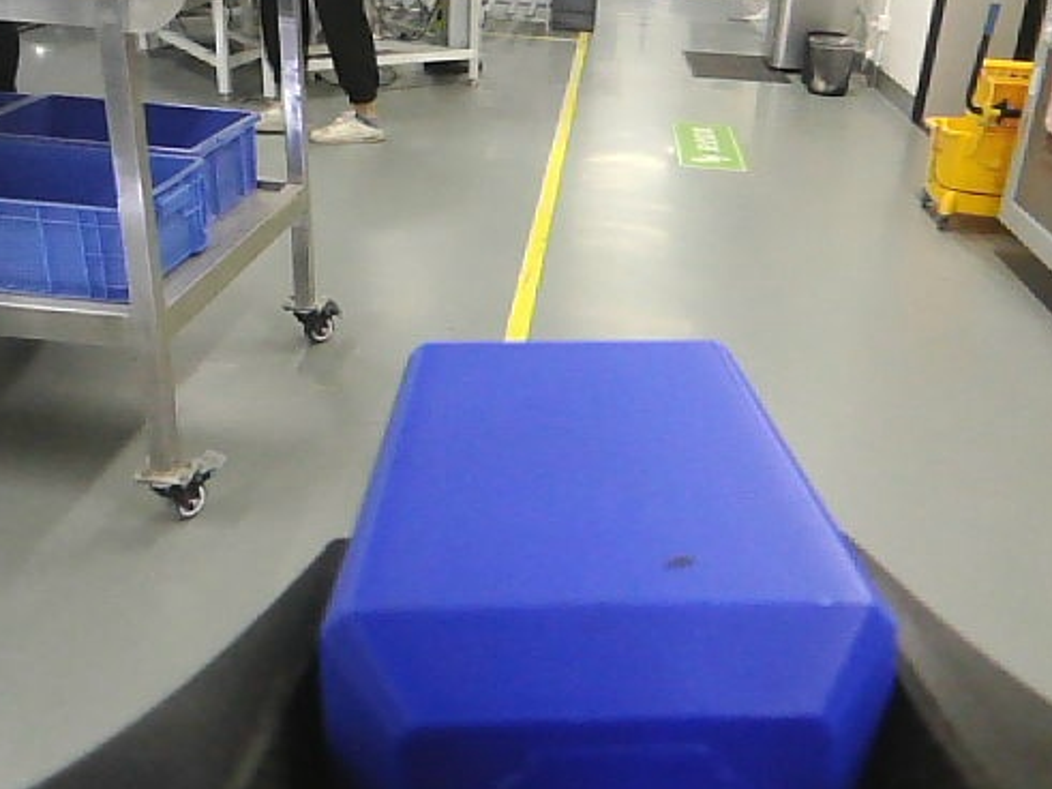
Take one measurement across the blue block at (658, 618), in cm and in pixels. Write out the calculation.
True span ≈ 4.6 cm
Endpoints: (326, 621), (889, 617)
Span in pixels = √((889 − 326)² + (621 − 617)²) = 563 px
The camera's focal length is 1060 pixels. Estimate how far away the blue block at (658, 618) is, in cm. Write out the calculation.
Depth = focal length × true span / span in pixels = 1060 × 4.6 / 563 = 8.7 cm
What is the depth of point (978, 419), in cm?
237.7
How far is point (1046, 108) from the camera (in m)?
3.076
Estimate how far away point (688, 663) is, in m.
0.086
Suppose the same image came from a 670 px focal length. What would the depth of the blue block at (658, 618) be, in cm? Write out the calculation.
Depth = focal length × true span / span in pixels = 670 × 4.6 / 563 = 5.5 cm
